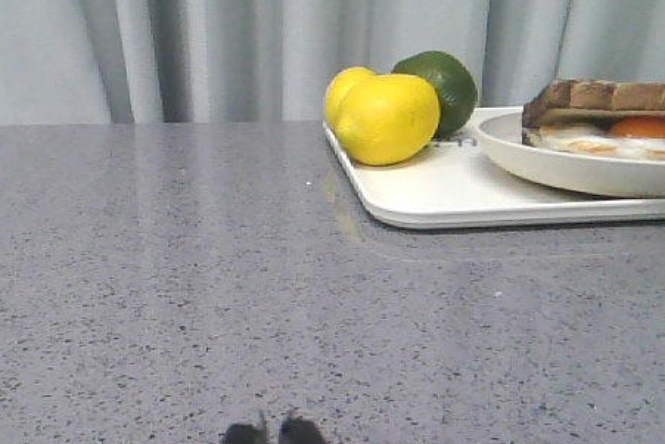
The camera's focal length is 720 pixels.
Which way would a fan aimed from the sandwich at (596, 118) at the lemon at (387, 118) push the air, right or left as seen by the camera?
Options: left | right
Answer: left
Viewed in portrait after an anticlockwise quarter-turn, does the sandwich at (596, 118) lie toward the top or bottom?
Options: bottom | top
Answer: top
